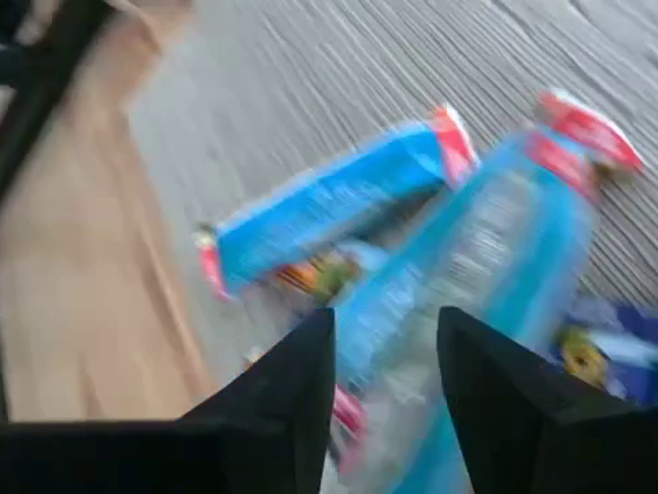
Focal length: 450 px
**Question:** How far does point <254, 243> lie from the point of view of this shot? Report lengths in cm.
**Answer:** 19.6 cm

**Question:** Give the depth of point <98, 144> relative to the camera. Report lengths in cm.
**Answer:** 37.8 cm

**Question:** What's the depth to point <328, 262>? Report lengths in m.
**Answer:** 0.184 m

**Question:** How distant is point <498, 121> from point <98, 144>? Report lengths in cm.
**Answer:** 33.3 cm

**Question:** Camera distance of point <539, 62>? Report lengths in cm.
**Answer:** 16.6 cm

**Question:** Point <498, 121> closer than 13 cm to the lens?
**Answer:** no

